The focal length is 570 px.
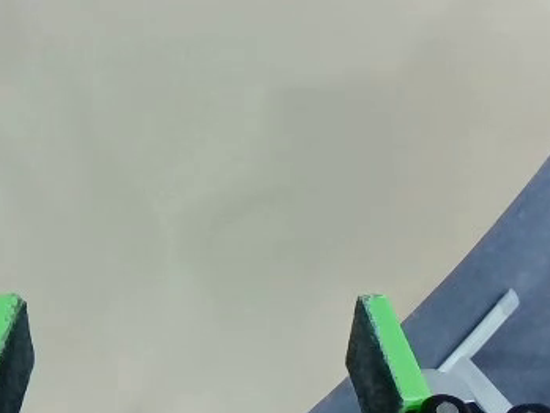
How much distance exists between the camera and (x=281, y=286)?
1.374ft

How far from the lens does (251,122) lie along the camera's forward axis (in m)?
0.381

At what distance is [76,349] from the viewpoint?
1.308 feet

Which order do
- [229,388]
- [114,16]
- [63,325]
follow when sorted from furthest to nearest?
1. [229,388]
2. [63,325]
3. [114,16]

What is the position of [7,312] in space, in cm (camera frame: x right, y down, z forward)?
(-5.9, 2.4, 11.6)

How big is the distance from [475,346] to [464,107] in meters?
1.293

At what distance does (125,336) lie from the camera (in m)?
0.404

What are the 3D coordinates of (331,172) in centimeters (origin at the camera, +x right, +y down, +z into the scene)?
(4.0, -2.4, 40.3)

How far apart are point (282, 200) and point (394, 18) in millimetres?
151

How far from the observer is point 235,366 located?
1.410 feet

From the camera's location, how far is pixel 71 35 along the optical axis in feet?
1.114

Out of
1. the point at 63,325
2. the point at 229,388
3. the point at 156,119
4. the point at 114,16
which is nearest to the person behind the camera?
the point at 114,16

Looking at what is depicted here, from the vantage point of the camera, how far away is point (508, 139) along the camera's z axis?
42.8 centimetres

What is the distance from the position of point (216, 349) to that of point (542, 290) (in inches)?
57.52

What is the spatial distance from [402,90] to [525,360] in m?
1.557

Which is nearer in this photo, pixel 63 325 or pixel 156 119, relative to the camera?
pixel 156 119

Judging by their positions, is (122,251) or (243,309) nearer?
(122,251)

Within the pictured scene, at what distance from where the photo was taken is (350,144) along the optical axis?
40.0cm

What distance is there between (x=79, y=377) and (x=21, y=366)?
1.035 feet

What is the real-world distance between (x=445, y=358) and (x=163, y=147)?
1420 millimetres

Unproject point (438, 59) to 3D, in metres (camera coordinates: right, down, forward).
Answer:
(0.121, -0.105, 0.398)

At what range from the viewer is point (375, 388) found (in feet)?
0.390

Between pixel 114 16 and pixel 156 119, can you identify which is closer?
pixel 114 16
